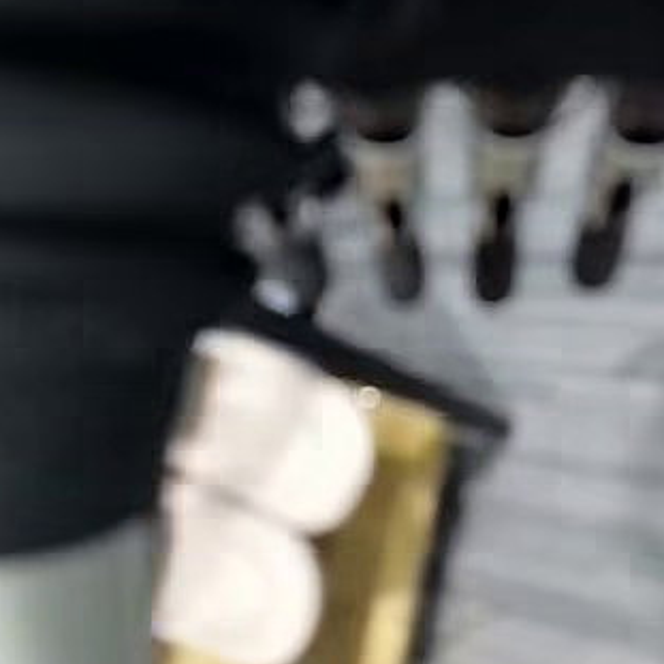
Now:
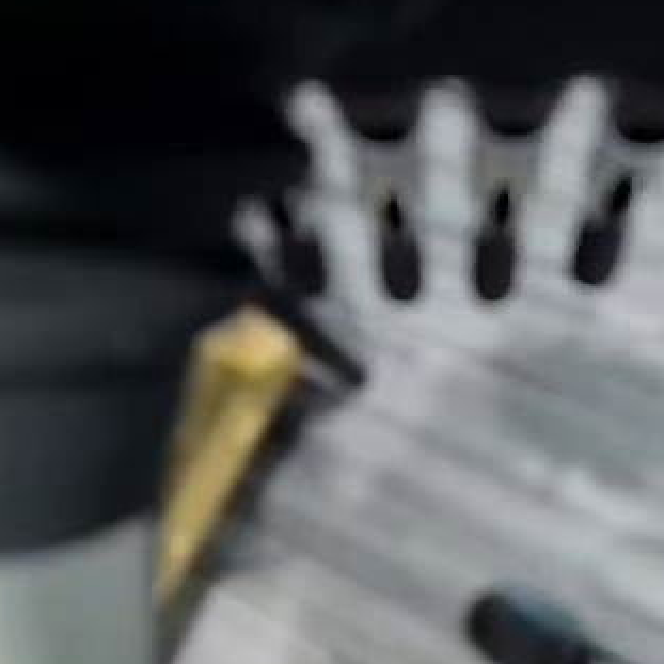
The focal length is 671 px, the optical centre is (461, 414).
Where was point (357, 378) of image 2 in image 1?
[501, 430]
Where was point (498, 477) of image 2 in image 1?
out of view
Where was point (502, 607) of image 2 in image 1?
out of view
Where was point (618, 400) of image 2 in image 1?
out of view
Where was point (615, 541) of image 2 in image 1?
out of view
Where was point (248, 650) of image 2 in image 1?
out of view
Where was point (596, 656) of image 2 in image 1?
out of view
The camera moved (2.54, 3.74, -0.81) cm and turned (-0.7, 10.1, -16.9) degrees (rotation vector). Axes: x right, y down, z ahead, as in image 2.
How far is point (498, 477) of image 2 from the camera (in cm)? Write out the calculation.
Same point in image 1: out of view, so can't triangulate
Depth: about 64.2 cm
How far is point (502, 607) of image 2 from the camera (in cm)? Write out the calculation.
Same point in image 1: out of view, so can't triangulate
Depth: about 60.0 cm
